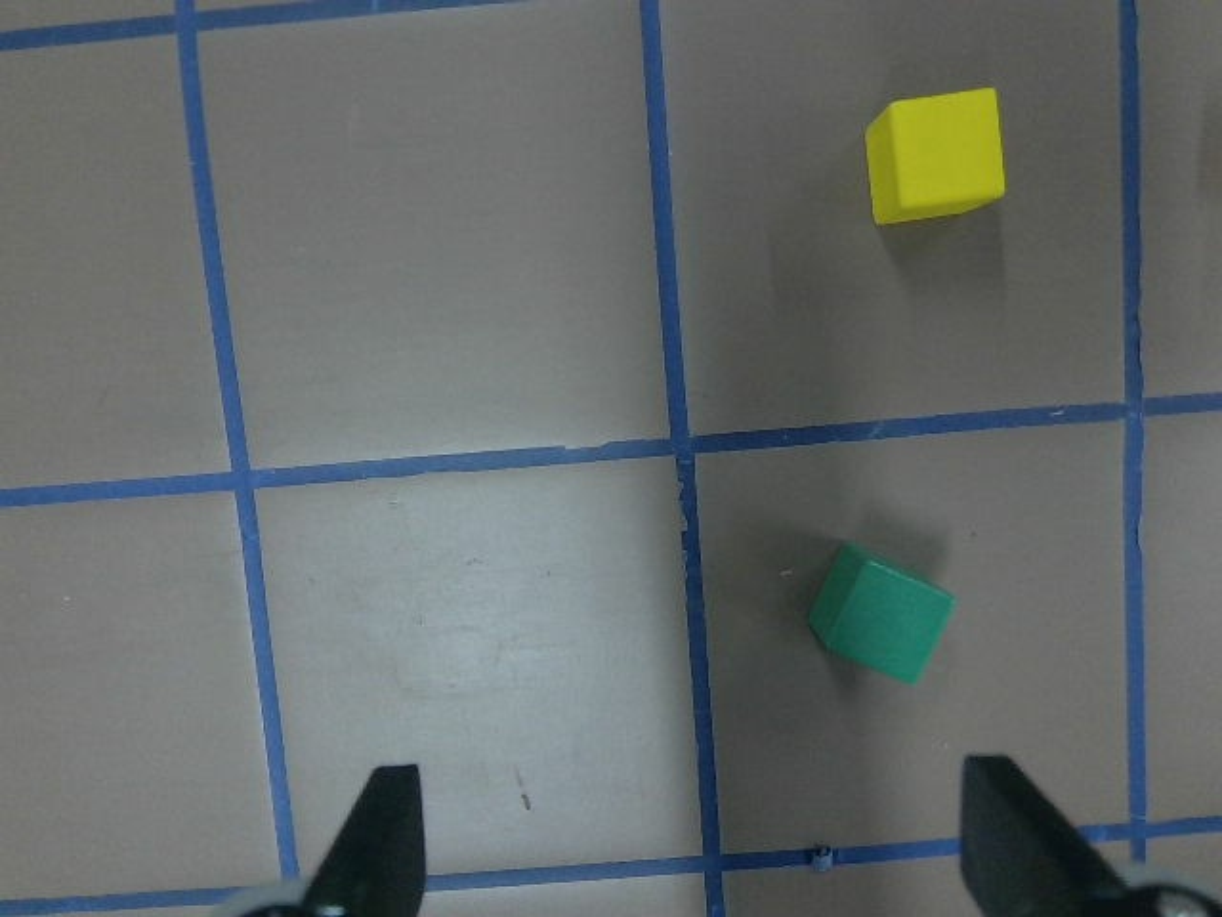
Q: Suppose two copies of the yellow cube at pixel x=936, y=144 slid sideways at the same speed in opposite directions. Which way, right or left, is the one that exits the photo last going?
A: left
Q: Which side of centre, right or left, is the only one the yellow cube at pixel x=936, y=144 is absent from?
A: left
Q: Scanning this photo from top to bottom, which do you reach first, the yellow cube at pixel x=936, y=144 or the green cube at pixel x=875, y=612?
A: the yellow cube
